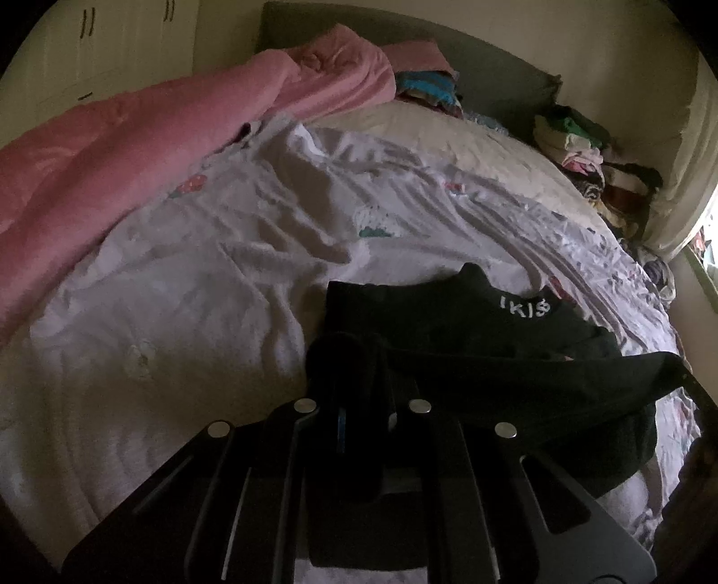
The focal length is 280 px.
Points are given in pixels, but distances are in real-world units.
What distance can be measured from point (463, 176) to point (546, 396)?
0.490 meters

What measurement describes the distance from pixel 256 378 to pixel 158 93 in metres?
0.660

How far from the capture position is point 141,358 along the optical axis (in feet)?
0.532

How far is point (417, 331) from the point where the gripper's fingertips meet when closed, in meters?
0.092

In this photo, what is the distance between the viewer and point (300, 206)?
331 mm

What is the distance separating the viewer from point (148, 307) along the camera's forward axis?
0.189 meters

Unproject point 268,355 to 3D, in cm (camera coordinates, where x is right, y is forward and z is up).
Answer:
(-6.5, 18.8, -5.0)

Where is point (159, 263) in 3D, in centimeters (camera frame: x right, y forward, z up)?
(-19.5, 21.9, 2.3)

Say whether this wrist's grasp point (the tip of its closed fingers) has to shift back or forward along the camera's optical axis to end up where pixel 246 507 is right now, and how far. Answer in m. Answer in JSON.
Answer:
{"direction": "back", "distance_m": 0.092}

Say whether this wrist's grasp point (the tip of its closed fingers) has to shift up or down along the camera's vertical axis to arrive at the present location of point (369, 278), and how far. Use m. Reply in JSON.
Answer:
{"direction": "up", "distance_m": 0.042}

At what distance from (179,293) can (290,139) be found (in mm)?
326

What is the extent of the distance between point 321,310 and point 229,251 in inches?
4.24

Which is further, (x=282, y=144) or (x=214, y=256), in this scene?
(x=282, y=144)

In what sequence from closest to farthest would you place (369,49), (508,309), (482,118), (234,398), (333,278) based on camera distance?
1. (234,398)
2. (333,278)
3. (508,309)
4. (369,49)
5. (482,118)

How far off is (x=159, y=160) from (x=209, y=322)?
0.265 m

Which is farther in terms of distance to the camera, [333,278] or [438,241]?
[438,241]

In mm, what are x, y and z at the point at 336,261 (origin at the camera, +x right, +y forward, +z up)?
(-20, 244, 22)

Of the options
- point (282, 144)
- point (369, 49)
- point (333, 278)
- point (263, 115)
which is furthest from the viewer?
point (369, 49)

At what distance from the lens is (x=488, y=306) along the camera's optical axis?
0.249 metres

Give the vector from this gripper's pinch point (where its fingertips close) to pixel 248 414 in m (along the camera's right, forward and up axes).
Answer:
(-0.073, 0.029, -0.050)

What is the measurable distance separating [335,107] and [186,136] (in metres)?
0.543

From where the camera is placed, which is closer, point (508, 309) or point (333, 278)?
point (333, 278)

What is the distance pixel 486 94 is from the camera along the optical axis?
52.87 inches

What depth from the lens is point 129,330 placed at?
0.171m

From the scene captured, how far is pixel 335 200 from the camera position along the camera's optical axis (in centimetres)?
31.9

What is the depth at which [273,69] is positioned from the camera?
49.0 cm

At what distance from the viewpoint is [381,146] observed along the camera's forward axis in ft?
1.700
